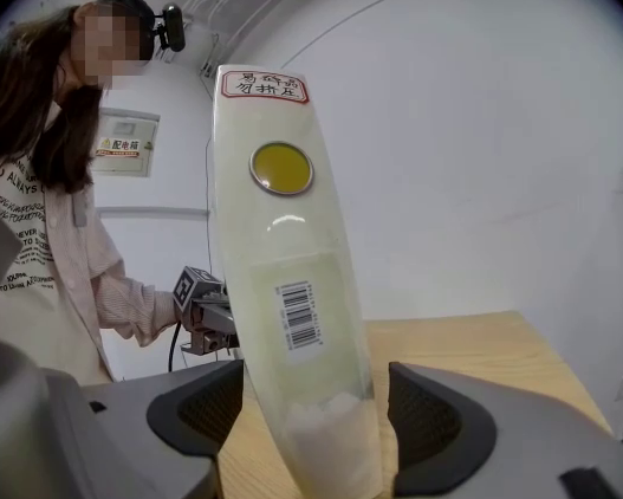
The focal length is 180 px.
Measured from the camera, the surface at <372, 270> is 21.9 inches away.
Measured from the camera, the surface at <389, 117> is 19.4 inches away.
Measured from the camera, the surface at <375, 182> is 21.2 inches away.
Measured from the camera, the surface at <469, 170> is 14.5 inches away.
